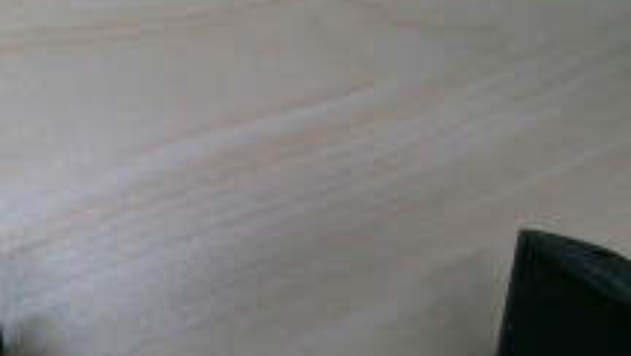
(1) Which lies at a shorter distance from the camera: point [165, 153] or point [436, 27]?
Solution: point [165, 153]
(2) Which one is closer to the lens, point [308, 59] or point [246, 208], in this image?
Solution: point [246, 208]
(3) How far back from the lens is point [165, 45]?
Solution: about 13.7 centimetres
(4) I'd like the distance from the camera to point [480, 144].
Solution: about 13.4 centimetres
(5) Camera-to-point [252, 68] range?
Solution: about 13.6 centimetres
